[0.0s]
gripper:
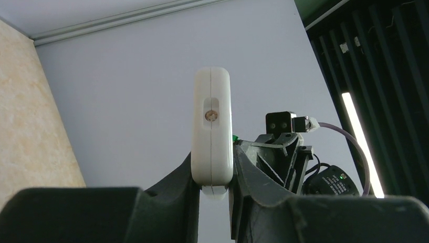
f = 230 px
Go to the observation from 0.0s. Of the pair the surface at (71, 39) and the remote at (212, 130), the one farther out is the surface at (71, 39).
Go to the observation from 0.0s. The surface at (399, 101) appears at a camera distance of 2.0 m.
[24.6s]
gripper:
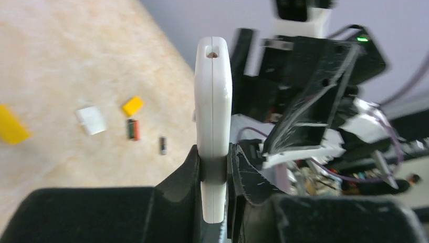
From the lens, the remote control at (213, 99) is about 0.1 m away.
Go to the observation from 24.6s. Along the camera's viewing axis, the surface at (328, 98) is 0.2 m out.
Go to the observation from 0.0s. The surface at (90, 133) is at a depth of 0.7 m.
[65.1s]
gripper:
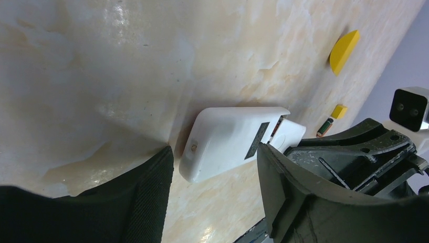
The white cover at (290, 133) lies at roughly 0.2 m from the camera.
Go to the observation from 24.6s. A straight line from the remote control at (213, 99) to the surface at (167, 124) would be 0.5 m long.
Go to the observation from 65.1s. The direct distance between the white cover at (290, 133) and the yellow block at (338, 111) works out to 0.3 m.
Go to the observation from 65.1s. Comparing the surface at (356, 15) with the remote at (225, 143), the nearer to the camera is the remote at (225, 143).
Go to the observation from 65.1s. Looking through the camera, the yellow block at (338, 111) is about 0.4 m away.
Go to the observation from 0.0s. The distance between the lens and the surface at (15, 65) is 0.5 m.
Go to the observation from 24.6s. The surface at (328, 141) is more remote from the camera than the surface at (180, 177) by 0.4 m.
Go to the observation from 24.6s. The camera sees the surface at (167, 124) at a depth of 0.6 m.
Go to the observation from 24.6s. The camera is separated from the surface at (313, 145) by 0.2 m.
